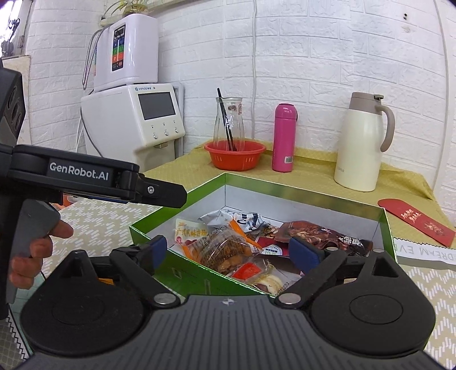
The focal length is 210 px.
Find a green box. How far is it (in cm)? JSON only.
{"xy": [236, 191], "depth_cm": 38.0}
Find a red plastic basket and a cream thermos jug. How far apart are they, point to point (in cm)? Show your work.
Red plastic basket: pixel (246, 159), depth ~ 58.6 cm
Cream thermos jug: pixel (363, 143), depth ~ 45.5 cm
Offset in the image plane ~ 29.6 cm
Depth offset = 58.6 - 45.5 = 13.1 cm
Total distance = sqrt(offset in the image plane**2 + depth offset**2) = sqrt(29.6**2 + 13.1**2) = 32.4 cm
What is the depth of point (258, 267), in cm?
21.2
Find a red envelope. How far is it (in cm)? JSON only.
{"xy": [398, 207], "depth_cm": 38.9}
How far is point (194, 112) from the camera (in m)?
0.788
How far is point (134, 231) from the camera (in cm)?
21.2
